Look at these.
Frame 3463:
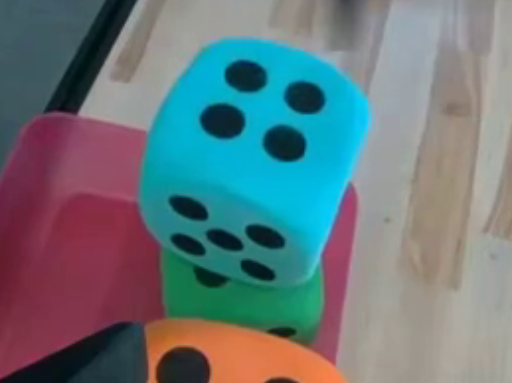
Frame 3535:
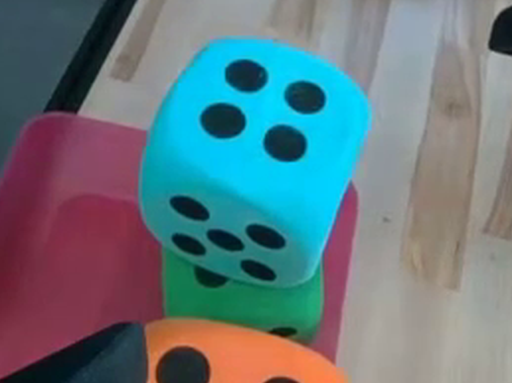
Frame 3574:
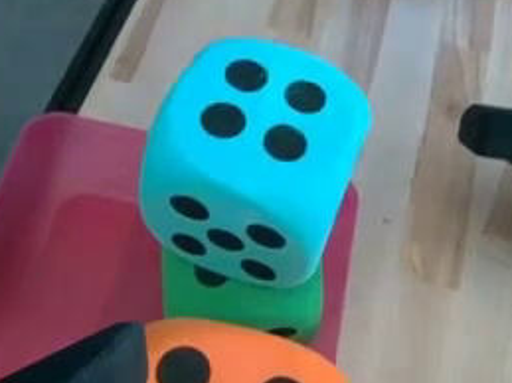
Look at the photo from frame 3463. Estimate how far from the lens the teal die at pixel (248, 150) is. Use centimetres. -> approximately 24.5 cm
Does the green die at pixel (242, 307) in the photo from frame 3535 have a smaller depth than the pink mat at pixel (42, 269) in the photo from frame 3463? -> yes
